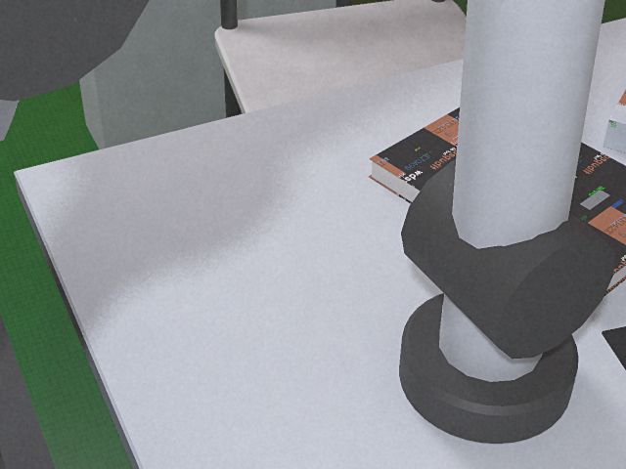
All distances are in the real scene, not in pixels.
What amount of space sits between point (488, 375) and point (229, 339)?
18.4 cm

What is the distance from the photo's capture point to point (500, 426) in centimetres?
66.8

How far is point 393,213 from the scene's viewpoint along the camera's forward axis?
85.5cm

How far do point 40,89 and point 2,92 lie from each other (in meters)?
0.012

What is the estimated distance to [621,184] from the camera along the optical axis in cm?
85.5

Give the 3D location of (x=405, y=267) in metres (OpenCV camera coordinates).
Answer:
(0.069, 0.024, 0.808)

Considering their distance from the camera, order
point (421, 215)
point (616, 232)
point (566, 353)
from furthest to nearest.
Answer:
point (616, 232)
point (566, 353)
point (421, 215)

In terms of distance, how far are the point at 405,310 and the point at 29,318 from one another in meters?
1.333

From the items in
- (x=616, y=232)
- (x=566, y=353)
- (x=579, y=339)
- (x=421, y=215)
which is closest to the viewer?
(x=421, y=215)

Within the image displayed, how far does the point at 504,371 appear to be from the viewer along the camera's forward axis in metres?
0.672

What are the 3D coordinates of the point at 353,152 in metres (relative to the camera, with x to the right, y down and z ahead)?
(0.034, -0.069, 0.916)

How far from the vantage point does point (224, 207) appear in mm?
859

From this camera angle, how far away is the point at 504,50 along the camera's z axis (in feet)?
1.719

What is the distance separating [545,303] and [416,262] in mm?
88

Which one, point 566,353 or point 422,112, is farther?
point 422,112

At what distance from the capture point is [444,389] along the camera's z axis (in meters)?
0.671

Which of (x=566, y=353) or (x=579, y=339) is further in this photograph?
(x=579, y=339)

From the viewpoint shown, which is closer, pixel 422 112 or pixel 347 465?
pixel 347 465

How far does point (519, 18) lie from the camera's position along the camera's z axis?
50.9cm

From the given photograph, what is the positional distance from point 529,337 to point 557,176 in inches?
4.14

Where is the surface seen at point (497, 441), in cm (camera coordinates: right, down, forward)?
(11.5, 12.9, 67.7)

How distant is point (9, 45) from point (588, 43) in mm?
301

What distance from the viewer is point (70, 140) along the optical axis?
2387 mm
